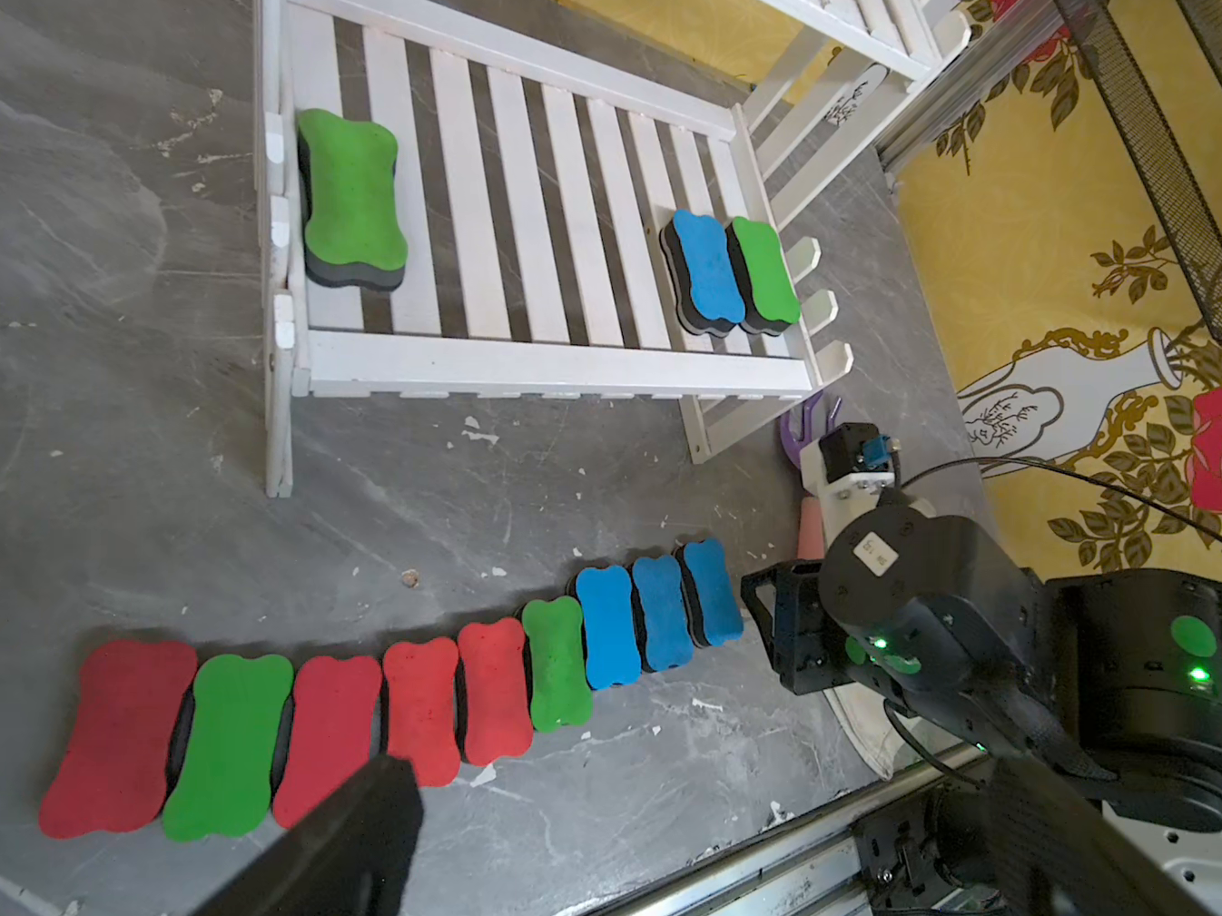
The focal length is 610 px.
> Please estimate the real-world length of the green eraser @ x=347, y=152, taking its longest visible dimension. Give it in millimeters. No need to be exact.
70
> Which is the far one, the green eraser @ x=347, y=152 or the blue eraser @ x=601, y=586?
blue eraser
